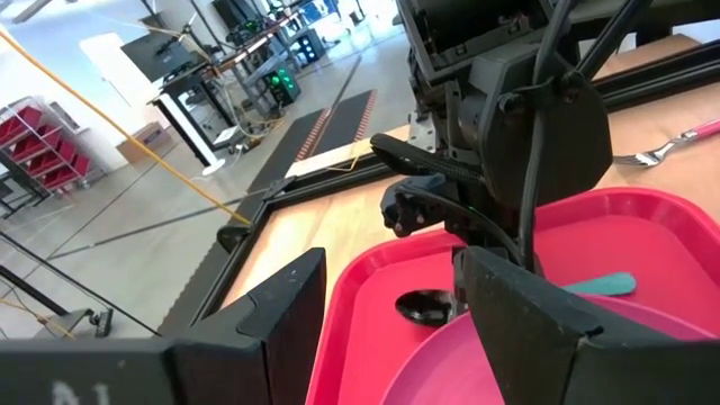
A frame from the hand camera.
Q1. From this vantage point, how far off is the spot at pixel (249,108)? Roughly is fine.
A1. around 492 centimetres

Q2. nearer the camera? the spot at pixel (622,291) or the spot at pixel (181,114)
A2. the spot at pixel (622,291)

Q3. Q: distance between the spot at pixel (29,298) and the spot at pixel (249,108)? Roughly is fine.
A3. around 312 centimetres

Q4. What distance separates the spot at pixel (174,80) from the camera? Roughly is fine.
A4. around 410 centimetres

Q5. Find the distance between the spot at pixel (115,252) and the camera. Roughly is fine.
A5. around 353 centimetres

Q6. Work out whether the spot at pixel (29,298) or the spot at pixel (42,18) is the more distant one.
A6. the spot at pixel (42,18)

